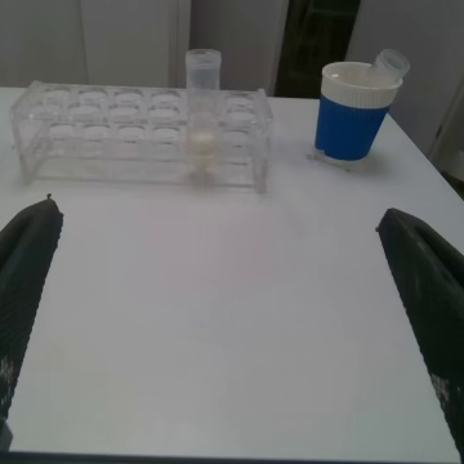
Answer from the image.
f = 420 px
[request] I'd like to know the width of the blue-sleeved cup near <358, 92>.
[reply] Probably around 6.6 cm.
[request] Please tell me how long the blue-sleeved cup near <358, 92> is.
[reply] My estimate is 10.3 cm.
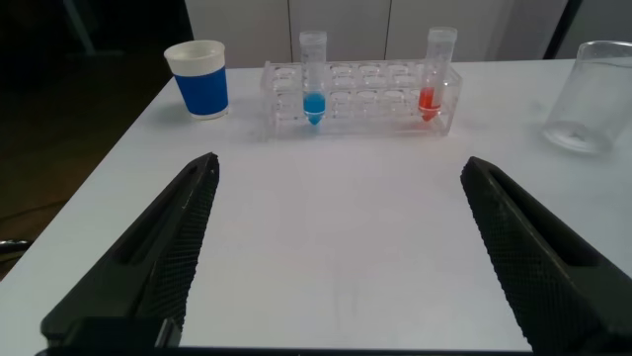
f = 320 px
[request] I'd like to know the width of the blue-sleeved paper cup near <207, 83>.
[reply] Probably around 6.3 cm.
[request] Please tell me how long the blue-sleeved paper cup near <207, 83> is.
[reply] My estimate is 10.7 cm.
